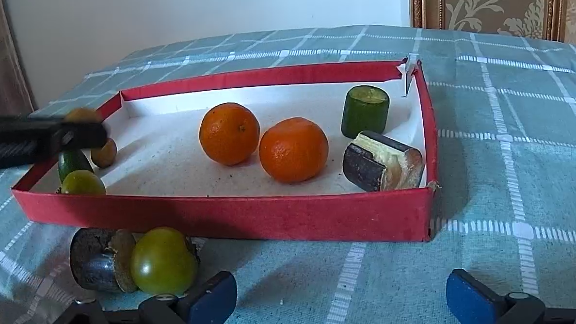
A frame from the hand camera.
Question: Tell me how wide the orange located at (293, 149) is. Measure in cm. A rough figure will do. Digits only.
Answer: 4

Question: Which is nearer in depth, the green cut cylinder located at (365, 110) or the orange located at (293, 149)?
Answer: orange

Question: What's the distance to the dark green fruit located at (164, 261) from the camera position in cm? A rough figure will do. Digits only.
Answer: 15

